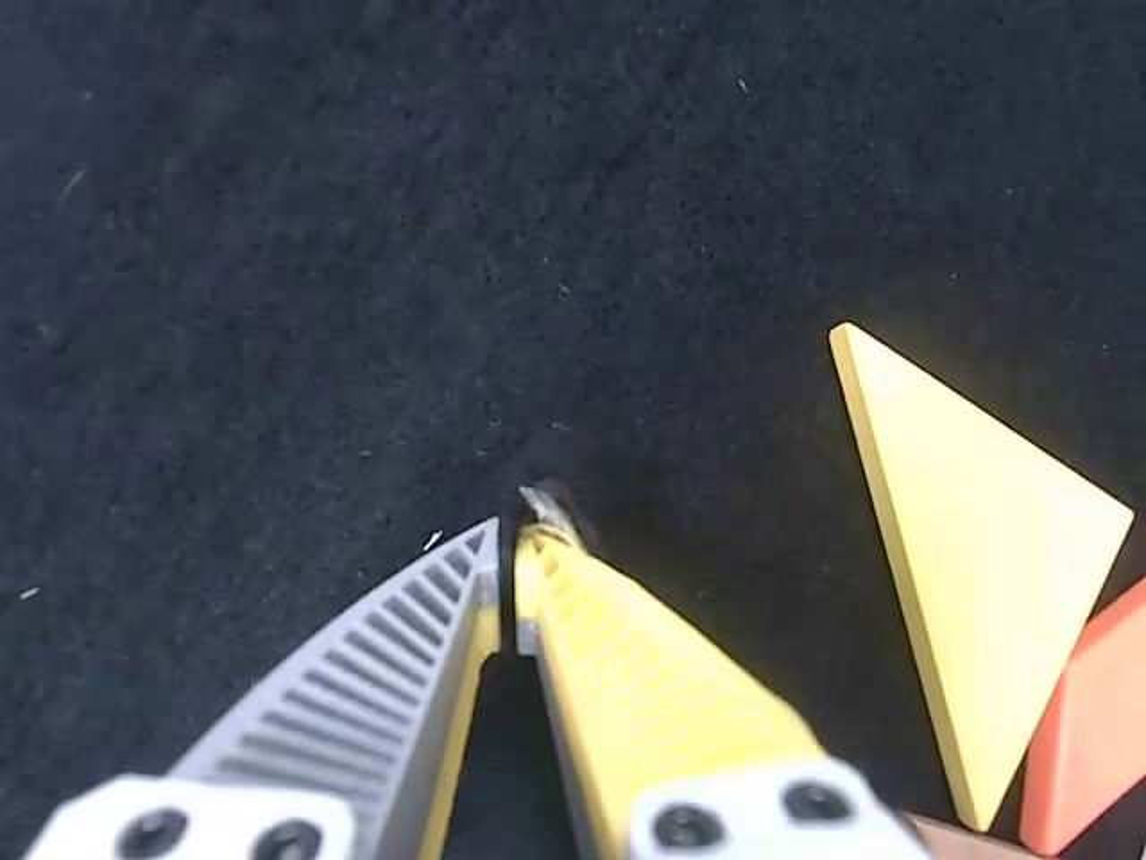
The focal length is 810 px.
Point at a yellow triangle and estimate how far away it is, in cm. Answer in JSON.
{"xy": [967, 558], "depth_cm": 15.2}
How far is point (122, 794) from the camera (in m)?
0.072
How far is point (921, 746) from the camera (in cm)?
15.2
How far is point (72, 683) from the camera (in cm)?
13.5
